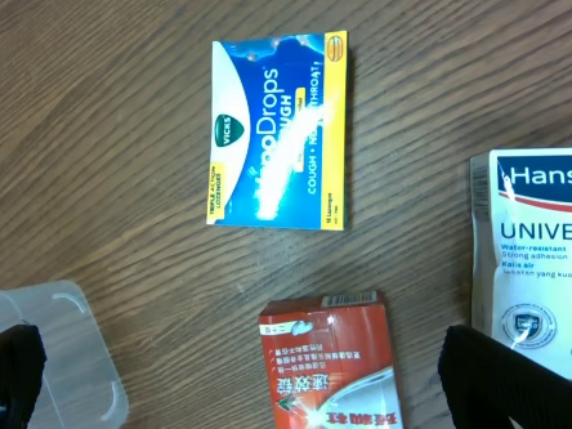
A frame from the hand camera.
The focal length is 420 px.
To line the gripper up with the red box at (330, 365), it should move 51 mm to the right and 107 mm down.
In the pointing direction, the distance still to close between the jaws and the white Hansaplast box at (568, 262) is 86 mm.
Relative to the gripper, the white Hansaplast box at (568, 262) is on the right.
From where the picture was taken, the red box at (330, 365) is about 226 mm away.
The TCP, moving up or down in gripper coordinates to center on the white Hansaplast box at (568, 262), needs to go 33 mm down.
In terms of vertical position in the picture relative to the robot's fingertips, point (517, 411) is further down.
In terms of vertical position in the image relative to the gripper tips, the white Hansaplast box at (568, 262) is further up.
